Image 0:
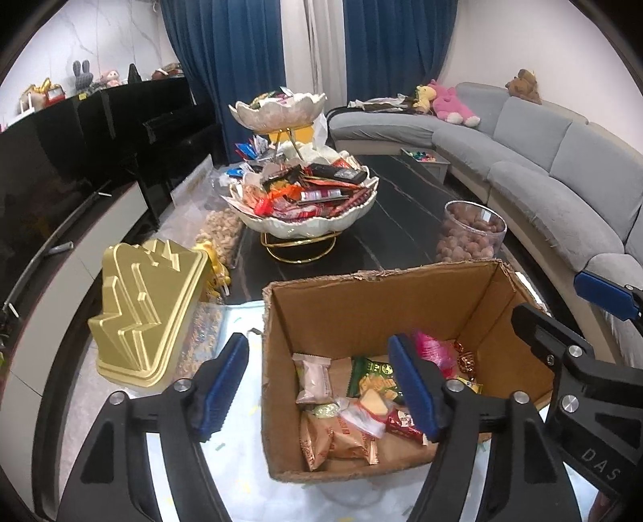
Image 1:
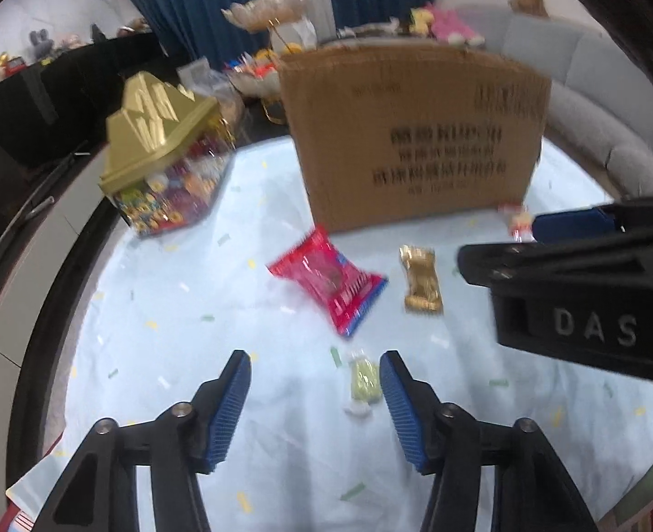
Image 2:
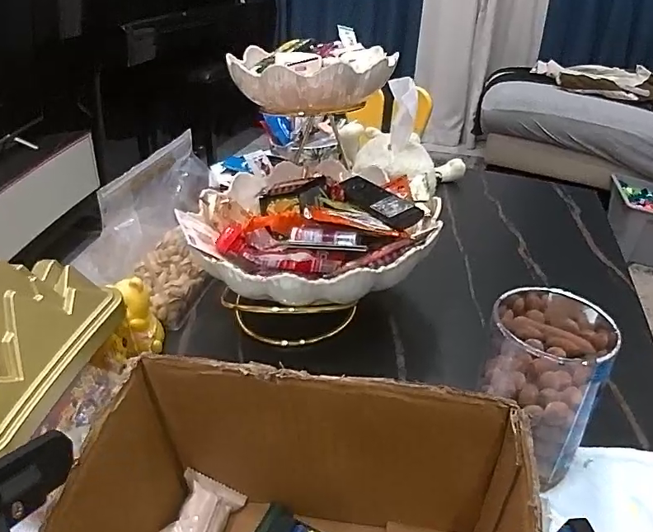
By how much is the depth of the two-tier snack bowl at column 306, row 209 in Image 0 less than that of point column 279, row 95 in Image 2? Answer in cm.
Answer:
14.5 centimetres
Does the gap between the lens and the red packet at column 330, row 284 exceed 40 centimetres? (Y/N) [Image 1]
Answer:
N
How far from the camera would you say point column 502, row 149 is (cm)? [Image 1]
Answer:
roughly 19.6 centimetres
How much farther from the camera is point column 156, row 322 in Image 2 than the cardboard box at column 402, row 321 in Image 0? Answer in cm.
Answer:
30.5 centimetres
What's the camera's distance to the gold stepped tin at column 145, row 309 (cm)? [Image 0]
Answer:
roughly 21.1 centimetres
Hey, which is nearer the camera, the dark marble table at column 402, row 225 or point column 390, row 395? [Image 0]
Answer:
point column 390, row 395
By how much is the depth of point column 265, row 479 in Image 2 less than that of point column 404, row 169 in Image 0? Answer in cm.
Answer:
43.9 centimetres
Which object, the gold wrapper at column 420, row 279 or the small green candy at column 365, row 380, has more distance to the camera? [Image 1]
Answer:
the gold wrapper
